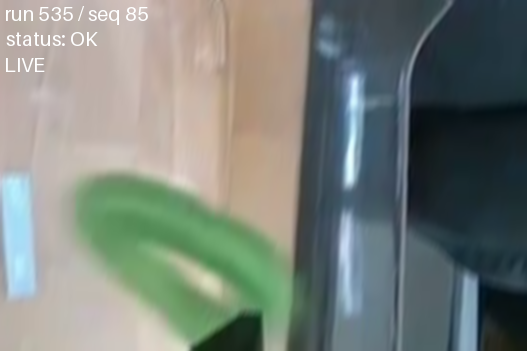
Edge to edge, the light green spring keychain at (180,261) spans 4.7 centimetres.
